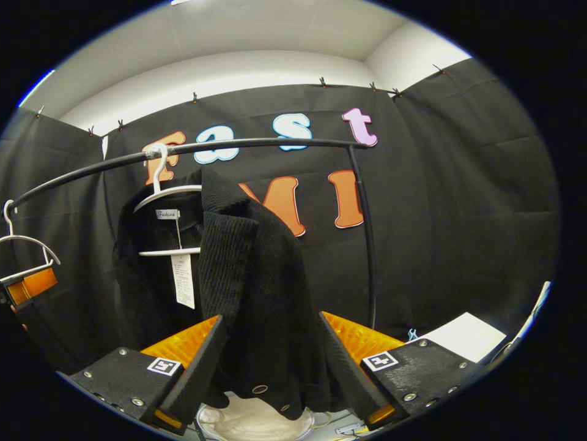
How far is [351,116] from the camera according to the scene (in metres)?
1.10

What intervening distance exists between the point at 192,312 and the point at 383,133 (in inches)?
57.28

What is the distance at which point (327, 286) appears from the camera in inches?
38.90

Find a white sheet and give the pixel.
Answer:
(463, 334)

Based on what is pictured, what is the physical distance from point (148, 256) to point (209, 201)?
0.24m

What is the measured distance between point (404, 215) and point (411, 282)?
0.50 metres

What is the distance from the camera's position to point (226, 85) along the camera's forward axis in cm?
105.0

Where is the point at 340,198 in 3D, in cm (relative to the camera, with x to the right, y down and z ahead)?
(25.6, -13.1, 101.7)

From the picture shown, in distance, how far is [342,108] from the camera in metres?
1.11

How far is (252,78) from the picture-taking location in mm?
1088

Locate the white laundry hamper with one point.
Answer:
(252, 423)

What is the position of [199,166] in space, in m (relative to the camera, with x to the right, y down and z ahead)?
(-0.513, -0.347, 0.949)

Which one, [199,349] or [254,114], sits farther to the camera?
[254,114]

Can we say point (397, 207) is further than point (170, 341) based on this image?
Yes

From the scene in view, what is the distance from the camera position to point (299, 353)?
0.703 feet

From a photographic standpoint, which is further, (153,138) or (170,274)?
(153,138)

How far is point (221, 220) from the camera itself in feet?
0.54

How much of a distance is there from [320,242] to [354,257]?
22.5 cm

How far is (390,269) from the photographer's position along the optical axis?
3.431ft
